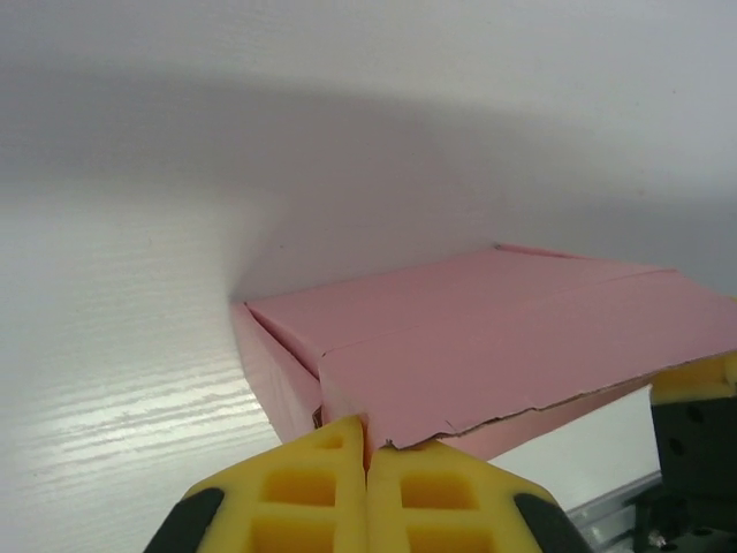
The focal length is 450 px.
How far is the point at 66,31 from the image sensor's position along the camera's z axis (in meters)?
0.16

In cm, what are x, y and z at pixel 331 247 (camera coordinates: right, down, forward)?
(-1.6, -1.4, 21.2)

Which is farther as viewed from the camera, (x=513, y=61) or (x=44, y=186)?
(x=513, y=61)

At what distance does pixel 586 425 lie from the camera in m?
0.32

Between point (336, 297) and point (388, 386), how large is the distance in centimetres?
8.8

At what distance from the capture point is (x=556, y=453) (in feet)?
1.01

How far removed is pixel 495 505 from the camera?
0.06 meters

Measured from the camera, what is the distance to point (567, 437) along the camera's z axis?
1.018 ft

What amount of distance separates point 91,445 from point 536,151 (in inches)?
10.38

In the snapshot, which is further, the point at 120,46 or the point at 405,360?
the point at 120,46

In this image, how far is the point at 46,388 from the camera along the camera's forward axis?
17.1cm

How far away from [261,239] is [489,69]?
0.15 m

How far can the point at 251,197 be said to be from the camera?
0.633 ft

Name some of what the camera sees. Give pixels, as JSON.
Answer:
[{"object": "paper box", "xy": [495, 334]}]

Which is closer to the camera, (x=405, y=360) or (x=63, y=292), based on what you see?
(x=405, y=360)

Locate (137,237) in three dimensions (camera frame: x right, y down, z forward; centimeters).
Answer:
(-8.9, -1.5, 17.6)

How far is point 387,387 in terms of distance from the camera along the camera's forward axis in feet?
0.32

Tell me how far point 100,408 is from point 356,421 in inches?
5.52
